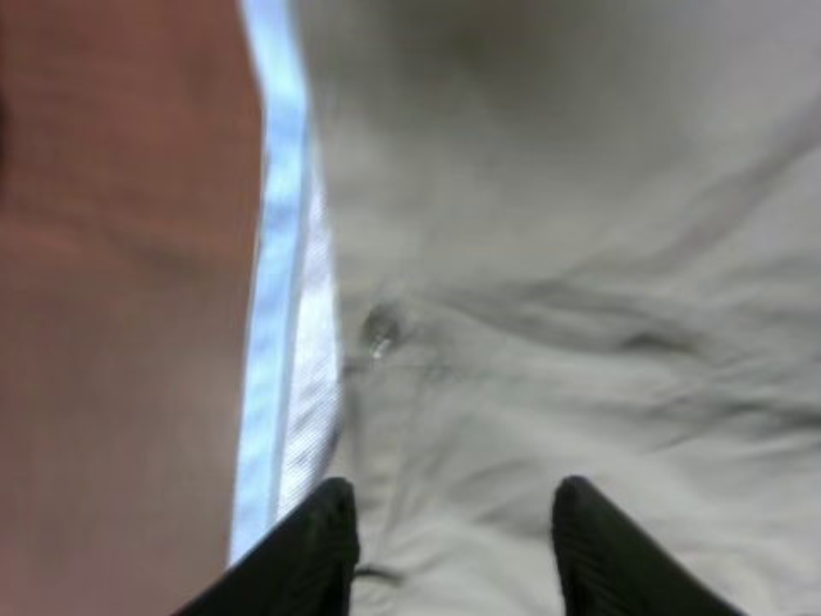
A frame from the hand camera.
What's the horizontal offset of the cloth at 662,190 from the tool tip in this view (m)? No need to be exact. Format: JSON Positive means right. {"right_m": 0.09}
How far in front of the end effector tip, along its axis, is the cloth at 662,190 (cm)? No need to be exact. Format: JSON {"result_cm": 16}
